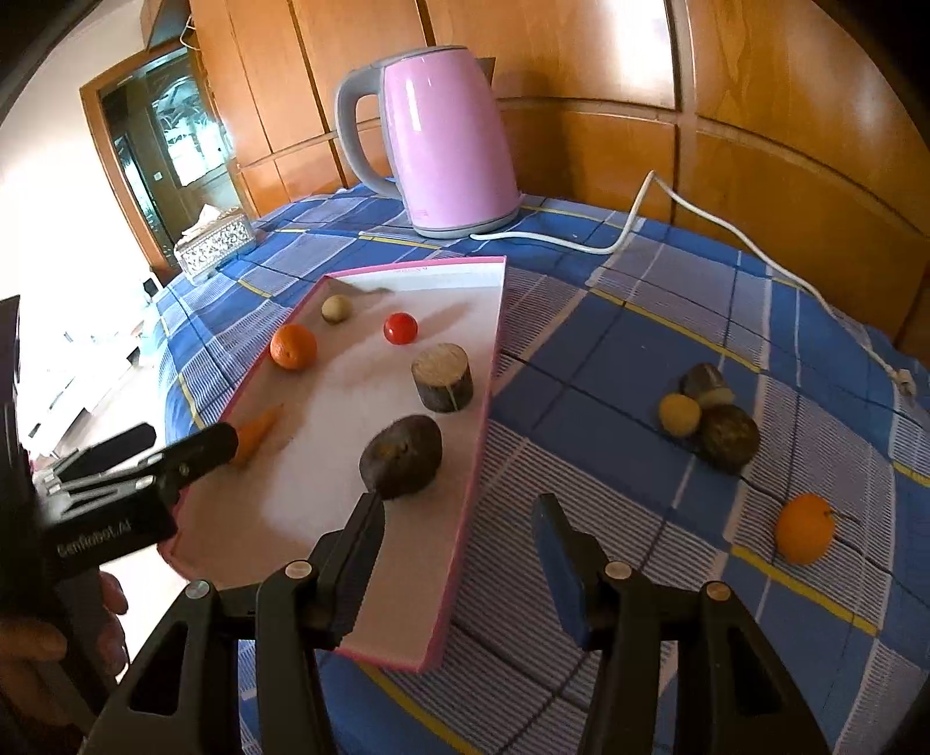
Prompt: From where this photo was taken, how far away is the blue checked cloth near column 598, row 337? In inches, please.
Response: 9.9 in, roughly.

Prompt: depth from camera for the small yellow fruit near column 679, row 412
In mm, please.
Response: Estimated at 180 mm.

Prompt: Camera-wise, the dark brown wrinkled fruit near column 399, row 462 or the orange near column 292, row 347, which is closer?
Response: That's the dark brown wrinkled fruit.

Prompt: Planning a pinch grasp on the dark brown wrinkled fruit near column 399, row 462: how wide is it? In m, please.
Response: It measures about 0.046 m.

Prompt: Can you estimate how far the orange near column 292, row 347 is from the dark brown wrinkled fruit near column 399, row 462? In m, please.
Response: I'd say 0.149 m.

